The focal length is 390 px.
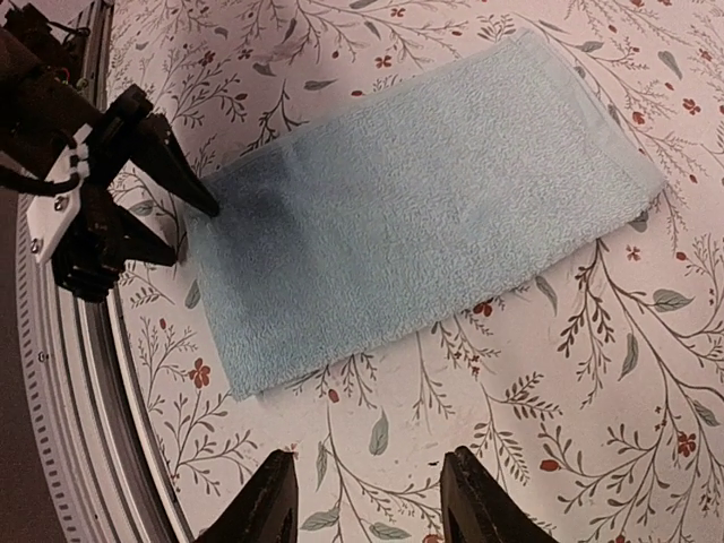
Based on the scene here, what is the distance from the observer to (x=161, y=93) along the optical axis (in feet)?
1.038

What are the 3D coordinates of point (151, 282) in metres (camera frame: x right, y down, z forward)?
(-0.161, 0.010, 0.262)

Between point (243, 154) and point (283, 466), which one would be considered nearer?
point (283, 466)

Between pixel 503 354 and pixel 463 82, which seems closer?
pixel 503 354

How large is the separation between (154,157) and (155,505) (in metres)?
0.246

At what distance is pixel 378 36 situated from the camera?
0.274 metres

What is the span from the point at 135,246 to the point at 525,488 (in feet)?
0.916

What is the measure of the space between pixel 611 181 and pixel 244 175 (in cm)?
23.7

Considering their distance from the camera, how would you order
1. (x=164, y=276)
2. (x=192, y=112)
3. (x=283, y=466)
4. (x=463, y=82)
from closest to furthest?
(x=283, y=466)
(x=463, y=82)
(x=164, y=276)
(x=192, y=112)

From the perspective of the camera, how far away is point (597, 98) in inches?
8.10

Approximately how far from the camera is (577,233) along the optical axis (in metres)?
0.189

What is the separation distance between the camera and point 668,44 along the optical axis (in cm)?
21.9

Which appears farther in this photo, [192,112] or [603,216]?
[192,112]

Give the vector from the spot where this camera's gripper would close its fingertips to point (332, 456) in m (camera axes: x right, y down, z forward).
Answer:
(-0.020, 0.056, 0.112)

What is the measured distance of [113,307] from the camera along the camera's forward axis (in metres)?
0.267

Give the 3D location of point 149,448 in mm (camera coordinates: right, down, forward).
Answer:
(-159, 133, 235)

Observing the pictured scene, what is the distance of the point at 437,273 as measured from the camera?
0.208 metres

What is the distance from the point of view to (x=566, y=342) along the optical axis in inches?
7.61

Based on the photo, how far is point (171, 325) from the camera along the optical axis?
0.249 meters

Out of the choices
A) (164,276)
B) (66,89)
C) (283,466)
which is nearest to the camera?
(283,466)

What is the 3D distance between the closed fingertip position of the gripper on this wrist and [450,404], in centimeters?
11.8

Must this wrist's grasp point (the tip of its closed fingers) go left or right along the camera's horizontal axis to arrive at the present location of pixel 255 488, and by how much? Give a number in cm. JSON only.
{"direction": "left", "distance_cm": 2.5}

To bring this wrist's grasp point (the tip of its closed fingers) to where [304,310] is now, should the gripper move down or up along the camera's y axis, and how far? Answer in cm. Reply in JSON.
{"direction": "up", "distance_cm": 2.9}

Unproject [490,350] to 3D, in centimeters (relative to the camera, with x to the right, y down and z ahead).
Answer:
(7.0, 4.5, 20.2)

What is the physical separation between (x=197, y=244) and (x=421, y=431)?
7.37 inches

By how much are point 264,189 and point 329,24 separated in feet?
0.556

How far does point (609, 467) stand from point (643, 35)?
13.06 inches
